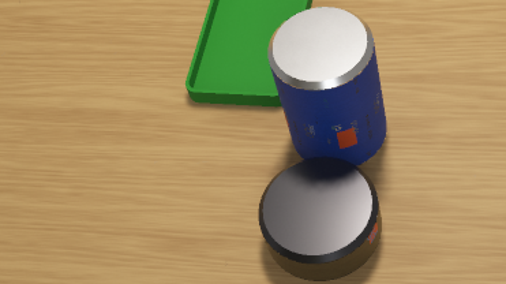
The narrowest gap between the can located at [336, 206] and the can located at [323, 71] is 5mm.
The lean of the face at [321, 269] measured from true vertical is 1°.
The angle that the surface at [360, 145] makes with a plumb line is 0°.
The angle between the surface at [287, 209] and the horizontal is 0°.
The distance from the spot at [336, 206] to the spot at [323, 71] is 96mm.
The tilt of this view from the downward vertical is 36°.
